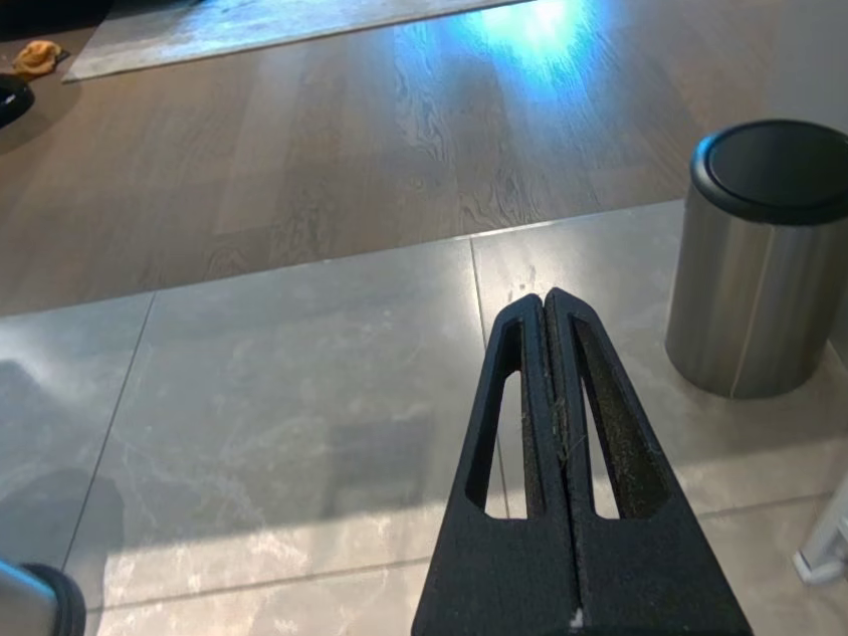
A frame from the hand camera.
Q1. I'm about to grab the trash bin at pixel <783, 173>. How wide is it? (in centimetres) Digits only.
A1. 19

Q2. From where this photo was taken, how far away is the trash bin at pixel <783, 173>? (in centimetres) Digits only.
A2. 72

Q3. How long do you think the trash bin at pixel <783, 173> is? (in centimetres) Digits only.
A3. 35

